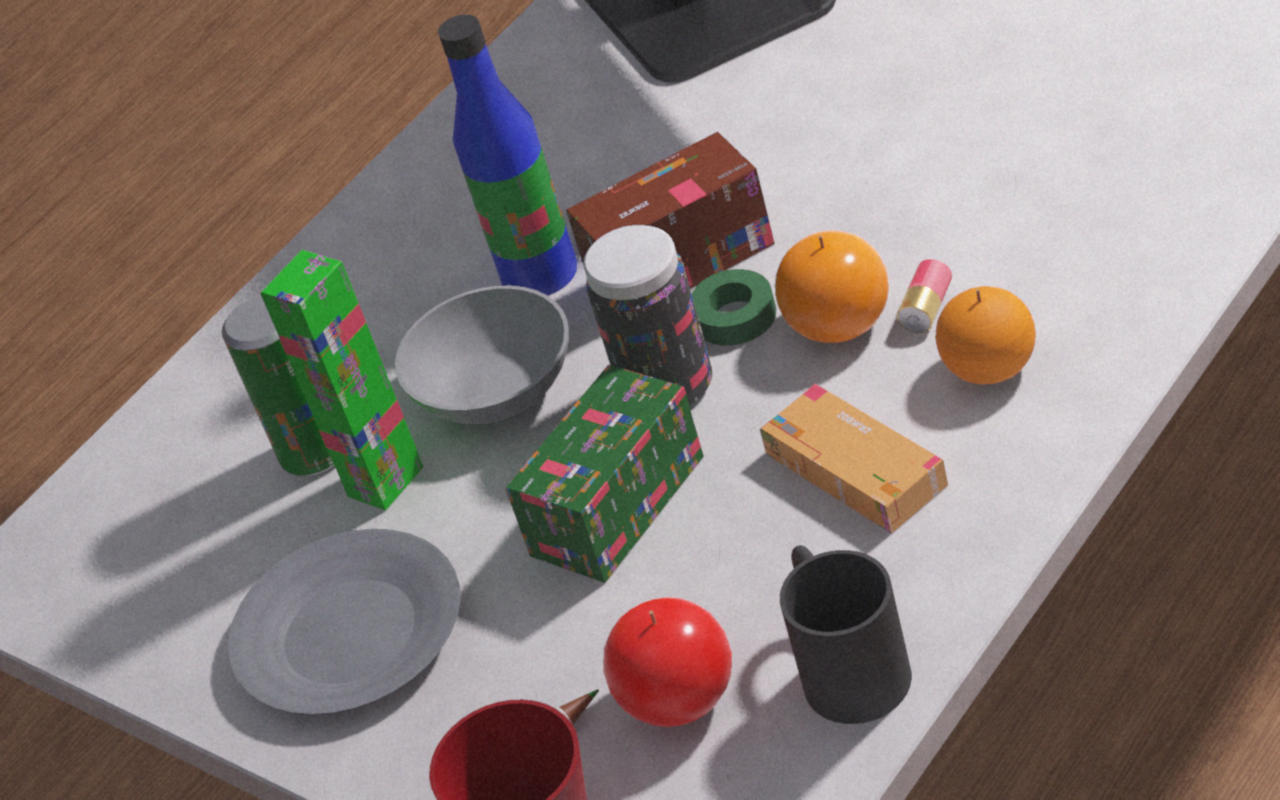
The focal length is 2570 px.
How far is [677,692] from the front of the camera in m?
1.556

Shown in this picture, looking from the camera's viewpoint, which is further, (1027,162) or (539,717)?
(1027,162)

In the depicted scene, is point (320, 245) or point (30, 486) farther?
point (30, 486)

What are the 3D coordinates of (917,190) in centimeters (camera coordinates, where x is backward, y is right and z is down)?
(-192.0, 20.7, -15.6)

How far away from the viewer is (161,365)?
302.6cm

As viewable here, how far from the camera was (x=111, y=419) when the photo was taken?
6.350 feet

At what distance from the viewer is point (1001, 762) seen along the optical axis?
92.49 inches

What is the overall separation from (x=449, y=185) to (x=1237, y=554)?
892 millimetres

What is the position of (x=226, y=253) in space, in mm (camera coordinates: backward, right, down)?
(-3153, -507, -180)

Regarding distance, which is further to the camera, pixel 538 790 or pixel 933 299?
pixel 933 299

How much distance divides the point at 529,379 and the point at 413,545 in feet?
0.578

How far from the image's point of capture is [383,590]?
1738mm

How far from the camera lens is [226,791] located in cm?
253.0

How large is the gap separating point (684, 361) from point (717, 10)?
0.459 m

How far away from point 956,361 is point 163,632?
0.571m

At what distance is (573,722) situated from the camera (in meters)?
1.613

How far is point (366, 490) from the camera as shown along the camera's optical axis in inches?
70.59
